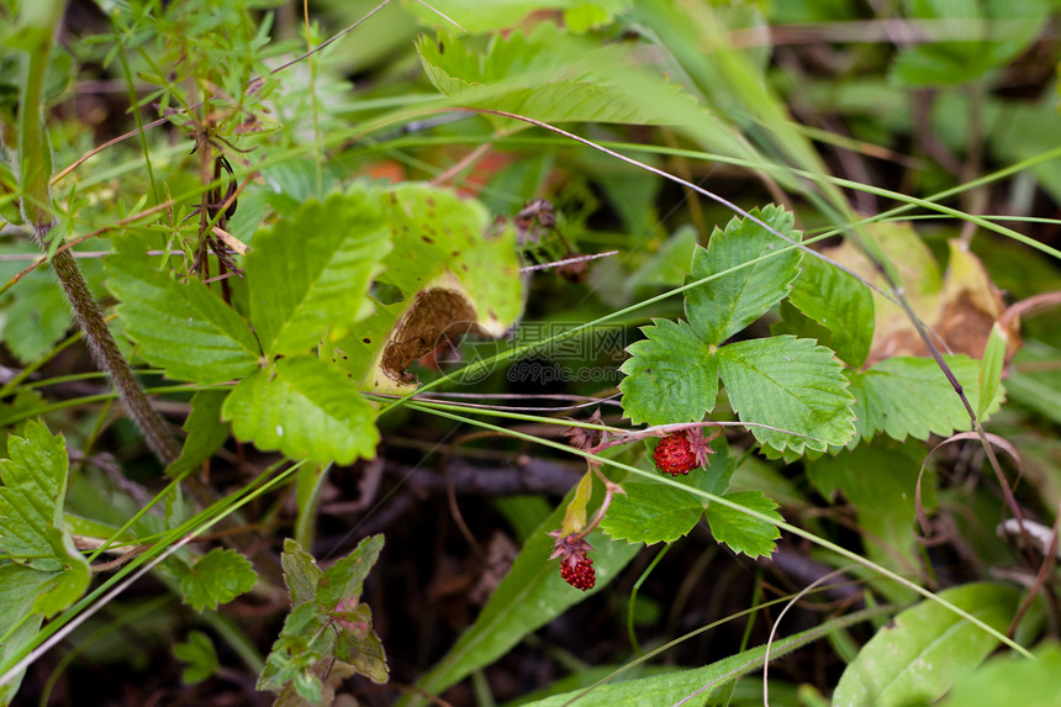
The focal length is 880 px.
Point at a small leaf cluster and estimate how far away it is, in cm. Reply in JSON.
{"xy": [325, 624], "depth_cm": 20.4}
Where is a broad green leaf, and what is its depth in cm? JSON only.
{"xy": [697, 676], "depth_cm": 21.4}
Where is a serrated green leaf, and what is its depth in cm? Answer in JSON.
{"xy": [539, 77], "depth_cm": 21.5}
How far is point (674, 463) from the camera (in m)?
0.205
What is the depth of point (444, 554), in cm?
29.8
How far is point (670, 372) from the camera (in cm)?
21.2
